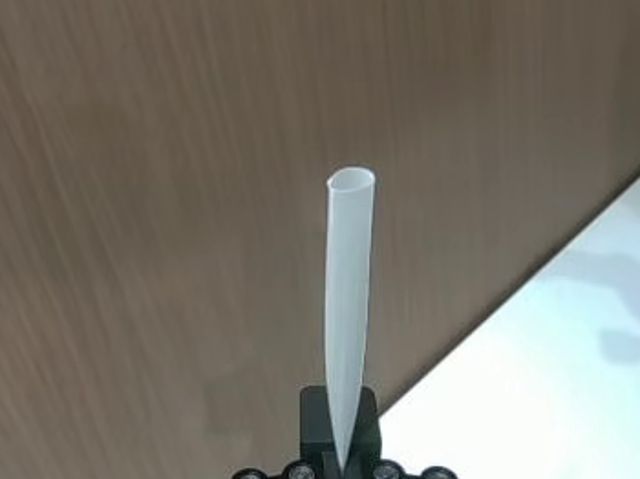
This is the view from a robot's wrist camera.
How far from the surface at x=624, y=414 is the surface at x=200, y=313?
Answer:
29.7 cm
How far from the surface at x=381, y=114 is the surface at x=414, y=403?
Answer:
21.2 cm
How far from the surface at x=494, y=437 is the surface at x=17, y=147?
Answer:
35.0 cm
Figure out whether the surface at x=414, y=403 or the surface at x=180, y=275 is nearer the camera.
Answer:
the surface at x=180, y=275
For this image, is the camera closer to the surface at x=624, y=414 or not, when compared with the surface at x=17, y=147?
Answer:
no
